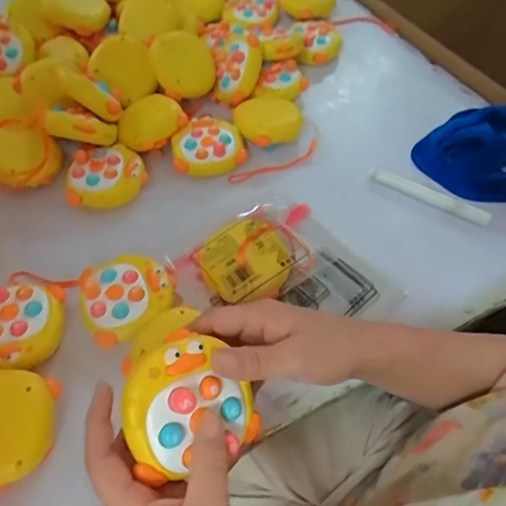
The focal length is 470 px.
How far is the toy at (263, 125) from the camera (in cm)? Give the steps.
Edges: (233, 121), (303, 121)
Real size ≈ 8.7 cm
Size in the image = 303 − 233 = 70 px
Distance = focal length × real size ÷ size in the image = 470 × 8.7 ÷ 70 = 58.4 cm
